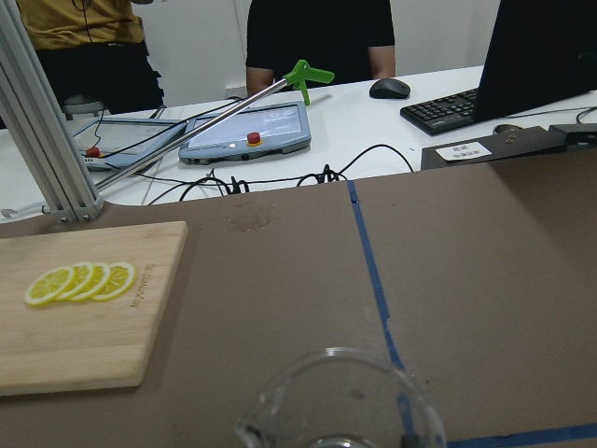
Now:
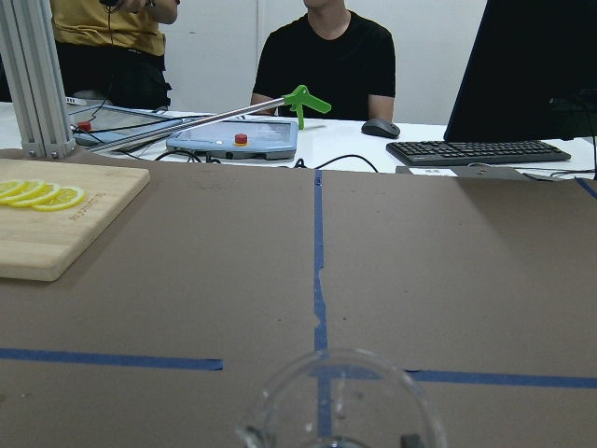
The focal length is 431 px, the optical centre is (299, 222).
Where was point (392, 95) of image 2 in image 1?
[392, 43]
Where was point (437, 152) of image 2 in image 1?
[455, 111]
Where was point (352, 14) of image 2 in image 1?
out of view
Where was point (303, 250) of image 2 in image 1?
[364, 297]
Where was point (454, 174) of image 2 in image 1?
[485, 149]
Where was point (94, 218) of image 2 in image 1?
[155, 301]
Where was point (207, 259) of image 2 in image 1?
[275, 327]
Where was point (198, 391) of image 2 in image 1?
out of view
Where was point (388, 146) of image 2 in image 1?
[402, 111]
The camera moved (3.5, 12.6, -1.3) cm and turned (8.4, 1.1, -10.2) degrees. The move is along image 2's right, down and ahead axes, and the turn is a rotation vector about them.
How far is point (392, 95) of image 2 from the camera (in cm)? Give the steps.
Match in image 1: (392, 43)
Lens distortion: small
Without the rotation = (392, 43) rotated by (-8.4, -1.1, 10.2) degrees = (403, 131)
Disparity in y = 131 − 95 = 36 px
Pixels from centre = 131 − 222 = -91 px
Depth = (focal length × move down − pixels from centre × move ahead) / disparity = (431 × 12.6 − (-91) × (-1.3)) / 36 = (5430.6 − 118.3) / 36 = 5312.3 / 36 = 147.6 cm
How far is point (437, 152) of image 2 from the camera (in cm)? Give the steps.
Match in image 1: (455, 111)
Lens distortion: small
Without the rotation = (455, 111) rotated by (-8.4, -1.1, 10.2) degrees = (454, 204)
Disparity in y = 204 − 152 = 52 px
Pixels from centre = 204 − 222 = -18 px
Depth = (focal length × move down − pixels from centre × move ahead) / disparity = (431 × 12.6 − (-18) × (-1.3)) / 52 = (5430.6 − 23.4) / 52 = 5407.2 / 52 = 104.0 cm
